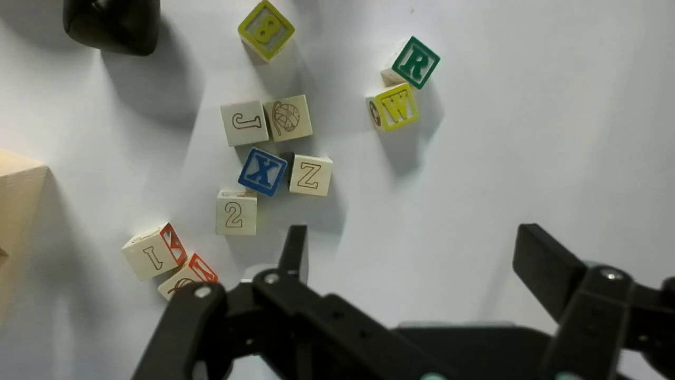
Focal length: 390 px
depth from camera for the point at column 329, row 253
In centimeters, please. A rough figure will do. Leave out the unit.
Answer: 35
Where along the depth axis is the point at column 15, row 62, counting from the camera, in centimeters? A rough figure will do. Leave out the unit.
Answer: 27
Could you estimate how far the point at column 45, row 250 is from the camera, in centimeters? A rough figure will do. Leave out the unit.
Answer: 30
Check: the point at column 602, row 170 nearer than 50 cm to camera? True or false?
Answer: True.
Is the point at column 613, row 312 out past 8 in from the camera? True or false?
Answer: False.
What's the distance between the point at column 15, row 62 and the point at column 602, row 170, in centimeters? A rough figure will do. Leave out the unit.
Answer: 50
